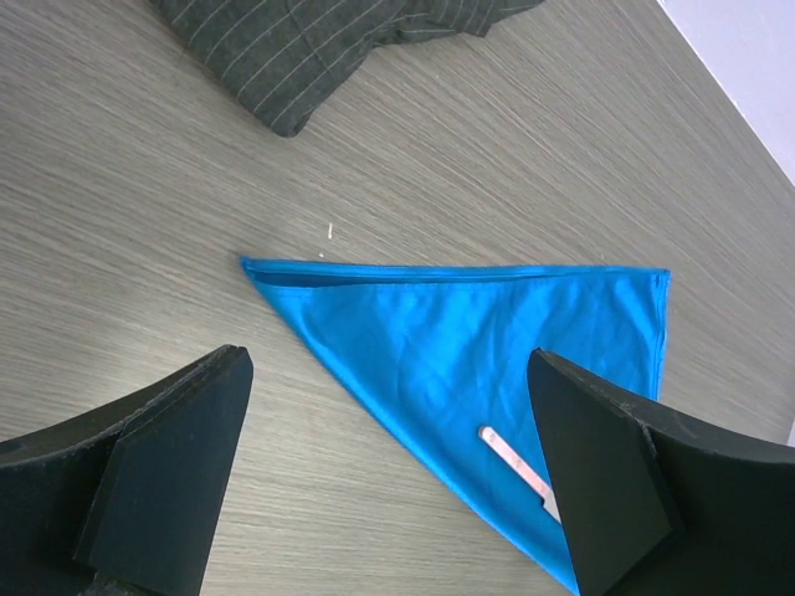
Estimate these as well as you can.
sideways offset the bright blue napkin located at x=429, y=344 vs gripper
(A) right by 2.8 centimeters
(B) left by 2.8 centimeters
(A)

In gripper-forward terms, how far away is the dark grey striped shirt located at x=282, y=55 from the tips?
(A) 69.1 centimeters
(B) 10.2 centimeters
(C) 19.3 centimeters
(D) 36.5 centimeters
(C)

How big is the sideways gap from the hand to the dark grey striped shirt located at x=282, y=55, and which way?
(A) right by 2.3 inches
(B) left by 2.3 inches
(B)

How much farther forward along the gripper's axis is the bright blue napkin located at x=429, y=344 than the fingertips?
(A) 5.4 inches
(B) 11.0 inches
(A)

